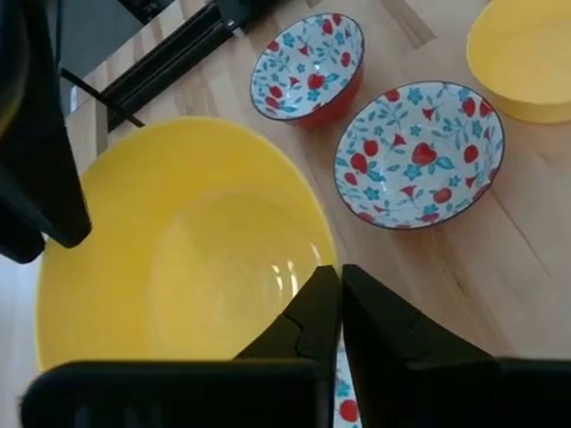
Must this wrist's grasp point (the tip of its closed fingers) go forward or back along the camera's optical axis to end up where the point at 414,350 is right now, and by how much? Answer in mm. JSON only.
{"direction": "back", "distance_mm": 49}

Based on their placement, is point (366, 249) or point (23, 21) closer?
point (23, 21)

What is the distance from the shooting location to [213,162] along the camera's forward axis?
15.0cm

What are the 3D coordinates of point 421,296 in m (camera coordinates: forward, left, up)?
(0.285, -0.103, -0.063)

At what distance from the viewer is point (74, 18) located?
3.227 metres

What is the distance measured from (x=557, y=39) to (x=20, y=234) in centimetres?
38.0

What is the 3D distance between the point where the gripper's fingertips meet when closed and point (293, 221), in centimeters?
4.6

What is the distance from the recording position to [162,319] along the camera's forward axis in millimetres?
169

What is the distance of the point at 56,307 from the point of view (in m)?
0.151

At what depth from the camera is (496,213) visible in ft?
0.913

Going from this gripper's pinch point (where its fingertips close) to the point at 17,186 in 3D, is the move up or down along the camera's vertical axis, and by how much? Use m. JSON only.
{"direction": "up", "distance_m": 0.028}

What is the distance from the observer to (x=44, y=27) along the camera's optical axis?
4.75 inches

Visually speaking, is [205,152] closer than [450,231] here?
Yes

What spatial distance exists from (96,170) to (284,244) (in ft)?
0.247

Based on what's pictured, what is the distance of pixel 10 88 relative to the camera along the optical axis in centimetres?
11.2

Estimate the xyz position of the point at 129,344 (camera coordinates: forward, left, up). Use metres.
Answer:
(0.162, 0.065, -0.054)

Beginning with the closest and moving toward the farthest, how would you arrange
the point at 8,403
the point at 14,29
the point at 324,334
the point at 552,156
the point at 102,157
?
the point at 324,334 < the point at 14,29 < the point at 102,157 < the point at 8,403 < the point at 552,156

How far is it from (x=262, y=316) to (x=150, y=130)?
0.081 meters

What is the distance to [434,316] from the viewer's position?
275mm

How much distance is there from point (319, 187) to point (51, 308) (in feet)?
0.857

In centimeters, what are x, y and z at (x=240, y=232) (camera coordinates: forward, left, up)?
(16.0, 1.8, -0.8)

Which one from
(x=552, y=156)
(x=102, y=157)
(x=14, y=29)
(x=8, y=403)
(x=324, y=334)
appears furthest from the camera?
(x=552, y=156)

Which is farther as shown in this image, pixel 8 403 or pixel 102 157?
pixel 8 403

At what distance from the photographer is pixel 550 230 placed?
0.256 meters

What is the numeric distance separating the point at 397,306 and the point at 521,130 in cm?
28.0

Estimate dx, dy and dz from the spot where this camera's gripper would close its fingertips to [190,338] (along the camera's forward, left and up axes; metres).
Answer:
(0.053, 0.055, -0.032)

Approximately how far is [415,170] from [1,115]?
0.276m
